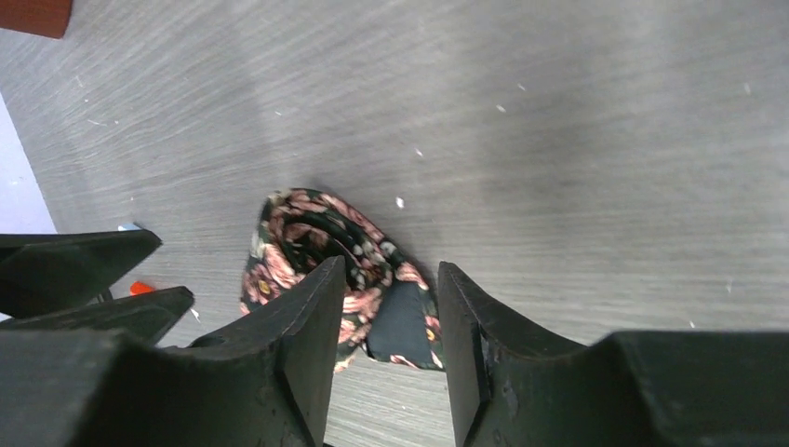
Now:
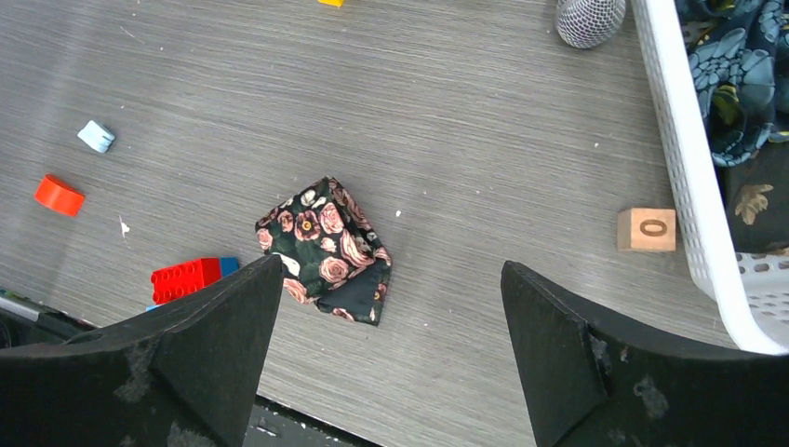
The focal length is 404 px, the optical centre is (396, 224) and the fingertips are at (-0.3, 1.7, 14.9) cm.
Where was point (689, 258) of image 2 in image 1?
out of view
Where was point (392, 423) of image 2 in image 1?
out of view
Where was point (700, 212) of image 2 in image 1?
out of view
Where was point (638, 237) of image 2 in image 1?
out of view
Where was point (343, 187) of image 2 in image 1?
[323, 193]
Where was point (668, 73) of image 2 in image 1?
out of view
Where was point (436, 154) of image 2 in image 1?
[404, 80]
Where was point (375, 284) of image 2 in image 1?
[421, 318]
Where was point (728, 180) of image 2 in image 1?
out of view
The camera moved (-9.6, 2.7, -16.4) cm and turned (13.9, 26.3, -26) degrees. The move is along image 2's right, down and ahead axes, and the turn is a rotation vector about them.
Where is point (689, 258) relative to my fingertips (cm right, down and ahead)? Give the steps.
Same point in image 1: out of view, so can't triangulate
Estimated depth ≈ 29.0 cm
Right of the camera ≈ 21.3 cm
Down from the camera ≈ 2.5 cm
From the fingertips = (right, down, depth) - fingertips = (21.3, 2.5, 29.0) - (-0.3, 1.7, 14.9) = (21.6, 0.8, 14.1) cm
Is that point where the fingertips would close? no
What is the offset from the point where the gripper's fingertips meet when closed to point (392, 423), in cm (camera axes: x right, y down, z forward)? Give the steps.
Same point in image 1: out of view, so can't triangulate
Estimated depth ≈ 33.4 cm
Right of the camera = (x - centre x) × depth / focal length = (392 - 396) × 33.4 / 404 = -0.3 cm
Down from the camera = (y - centre y) × depth / focal length = (423 - 224) × 33.4 / 404 = 16.5 cm
From the fingertips = (right, down, depth) - fingertips = (-0.3, 16.5, 33.4) - (-0.3, 1.7, 14.9) = (0.0, 14.8, 18.5) cm
Is that point where the fingertips would close? no
